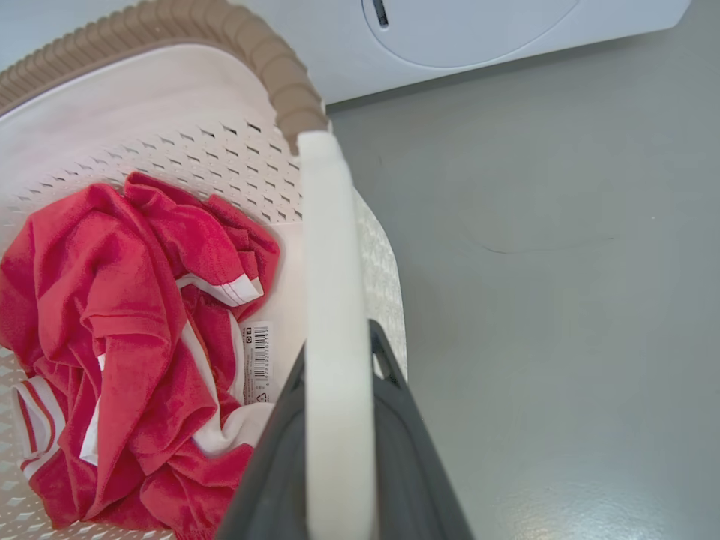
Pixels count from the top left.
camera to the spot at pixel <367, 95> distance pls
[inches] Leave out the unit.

9.5

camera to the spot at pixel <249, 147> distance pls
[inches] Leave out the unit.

6.2

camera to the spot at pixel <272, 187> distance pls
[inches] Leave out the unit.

7.3

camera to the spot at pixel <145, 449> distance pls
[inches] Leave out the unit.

7.1

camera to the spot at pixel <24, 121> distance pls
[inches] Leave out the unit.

5.4

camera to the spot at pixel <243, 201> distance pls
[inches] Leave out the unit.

7.9

